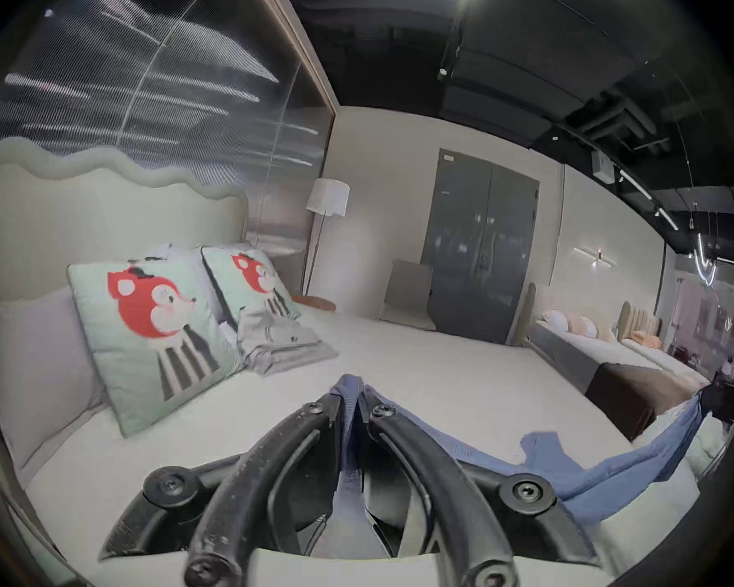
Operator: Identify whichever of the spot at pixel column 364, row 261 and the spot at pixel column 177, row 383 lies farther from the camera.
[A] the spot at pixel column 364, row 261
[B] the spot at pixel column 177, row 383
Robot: [A]
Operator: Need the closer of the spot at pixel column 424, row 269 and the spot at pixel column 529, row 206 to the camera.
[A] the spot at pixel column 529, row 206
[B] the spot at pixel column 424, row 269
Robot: [B]
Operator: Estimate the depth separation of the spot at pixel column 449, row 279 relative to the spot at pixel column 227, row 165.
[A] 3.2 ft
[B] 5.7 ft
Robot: [B]
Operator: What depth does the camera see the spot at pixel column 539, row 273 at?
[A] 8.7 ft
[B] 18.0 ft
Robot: [A]
